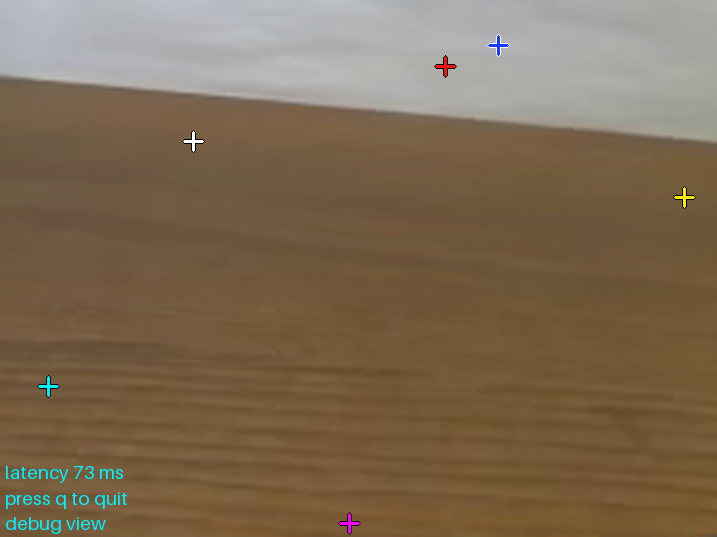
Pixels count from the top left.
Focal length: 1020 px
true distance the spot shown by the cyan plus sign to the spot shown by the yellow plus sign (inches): 14.9
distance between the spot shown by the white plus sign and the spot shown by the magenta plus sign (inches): 11.8
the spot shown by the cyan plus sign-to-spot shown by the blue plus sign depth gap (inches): 10.1
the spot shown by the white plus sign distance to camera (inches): 22.8
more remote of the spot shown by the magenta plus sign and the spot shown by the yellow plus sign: spot shown by the yellow plus sign
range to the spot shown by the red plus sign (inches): 25.3
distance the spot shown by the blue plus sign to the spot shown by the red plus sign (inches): 1.3
